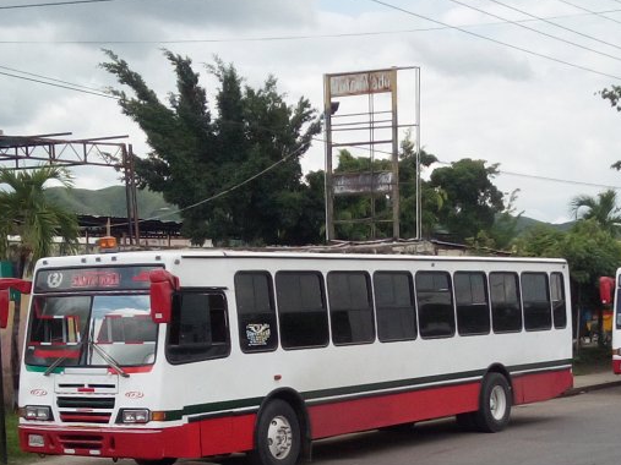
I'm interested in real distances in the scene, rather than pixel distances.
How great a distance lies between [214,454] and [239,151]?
24944 mm

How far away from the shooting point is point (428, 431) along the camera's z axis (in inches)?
697

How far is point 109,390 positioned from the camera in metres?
11.6

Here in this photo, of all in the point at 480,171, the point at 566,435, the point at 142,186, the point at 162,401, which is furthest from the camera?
the point at 480,171

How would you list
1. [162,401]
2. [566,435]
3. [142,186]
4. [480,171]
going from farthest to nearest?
[480,171]
[142,186]
[566,435]
[162,401]

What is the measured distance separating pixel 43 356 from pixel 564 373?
10.2m

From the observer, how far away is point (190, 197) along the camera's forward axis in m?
35.3

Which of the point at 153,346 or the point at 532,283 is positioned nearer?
the point at 153,346

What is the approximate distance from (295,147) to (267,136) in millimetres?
1018

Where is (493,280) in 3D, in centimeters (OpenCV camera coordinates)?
(292, 77, 1753)

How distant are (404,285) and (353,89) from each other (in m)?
18.4

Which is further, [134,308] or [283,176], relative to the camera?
[283,176]

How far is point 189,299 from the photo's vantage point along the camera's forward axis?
39.2 ft

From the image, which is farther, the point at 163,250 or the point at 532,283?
the point at 532,283

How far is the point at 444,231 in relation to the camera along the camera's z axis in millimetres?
53473

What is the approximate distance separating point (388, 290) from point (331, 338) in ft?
5.18

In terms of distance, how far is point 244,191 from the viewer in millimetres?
34931

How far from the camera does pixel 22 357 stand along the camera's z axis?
40.9 feet

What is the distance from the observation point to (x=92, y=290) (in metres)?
12.2

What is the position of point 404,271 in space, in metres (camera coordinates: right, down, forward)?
(1.34, 0.55, 15.59)

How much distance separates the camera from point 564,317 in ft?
63.2

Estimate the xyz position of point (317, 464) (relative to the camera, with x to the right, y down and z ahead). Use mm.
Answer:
(94, 2964, 13924)

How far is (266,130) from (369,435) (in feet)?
65.6
